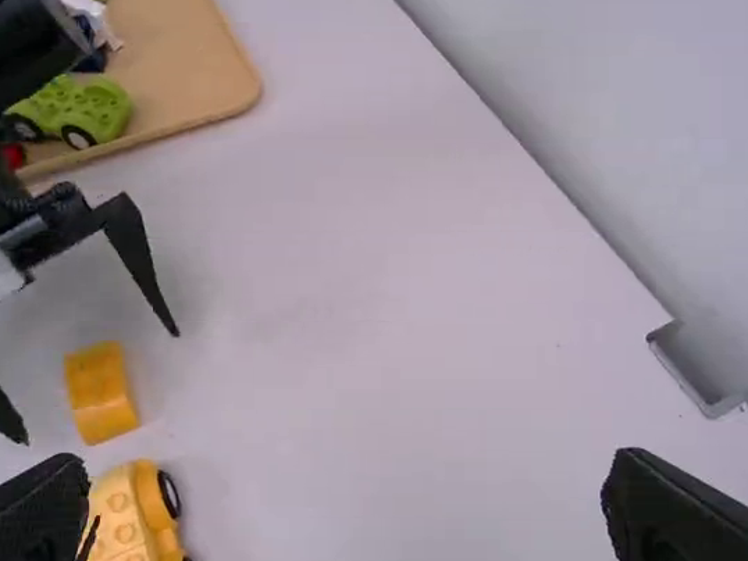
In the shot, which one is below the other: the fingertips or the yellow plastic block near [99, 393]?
the fingertips
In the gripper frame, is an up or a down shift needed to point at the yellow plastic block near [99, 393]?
down
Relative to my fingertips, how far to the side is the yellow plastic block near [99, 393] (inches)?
5.9 inches left
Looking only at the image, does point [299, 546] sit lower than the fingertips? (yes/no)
yes
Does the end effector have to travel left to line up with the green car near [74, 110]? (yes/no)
yes
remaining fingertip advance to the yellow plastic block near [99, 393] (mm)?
approx. 192 millimeters
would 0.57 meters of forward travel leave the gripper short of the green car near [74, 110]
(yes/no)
no
